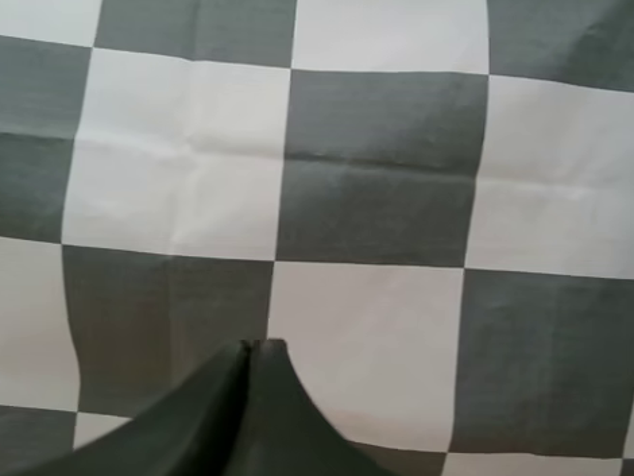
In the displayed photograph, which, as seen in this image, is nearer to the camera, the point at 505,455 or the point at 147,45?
the point at 147,45

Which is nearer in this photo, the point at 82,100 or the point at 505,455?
the point at 82,100

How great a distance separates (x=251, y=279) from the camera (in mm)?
405

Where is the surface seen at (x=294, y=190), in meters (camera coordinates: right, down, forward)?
(-0.017, -0.037, 0.403)

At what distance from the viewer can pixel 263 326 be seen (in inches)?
16.28

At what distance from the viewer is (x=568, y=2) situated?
0.42 metres

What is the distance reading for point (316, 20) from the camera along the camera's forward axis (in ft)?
1.34

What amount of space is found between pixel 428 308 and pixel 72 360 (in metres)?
0.29

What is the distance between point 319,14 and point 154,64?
0.14 metres

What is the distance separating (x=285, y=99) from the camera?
405 millimetres

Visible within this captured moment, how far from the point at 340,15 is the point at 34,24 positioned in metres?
0.24

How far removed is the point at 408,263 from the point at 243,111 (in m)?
0.18

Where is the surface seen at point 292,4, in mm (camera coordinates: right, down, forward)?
(-20, -187, 409)

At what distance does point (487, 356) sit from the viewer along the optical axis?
437mm

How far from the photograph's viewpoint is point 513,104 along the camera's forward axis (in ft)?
1.35

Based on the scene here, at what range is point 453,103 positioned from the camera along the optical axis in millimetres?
409

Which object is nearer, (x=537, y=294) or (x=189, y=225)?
(x=189, y=225)

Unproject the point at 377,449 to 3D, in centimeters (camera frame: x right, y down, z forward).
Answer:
(5.0, 17.8, 44.7)

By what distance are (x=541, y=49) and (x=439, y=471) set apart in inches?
14.33

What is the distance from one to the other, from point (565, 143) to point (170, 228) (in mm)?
321

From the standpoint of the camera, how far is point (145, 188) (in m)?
0.40
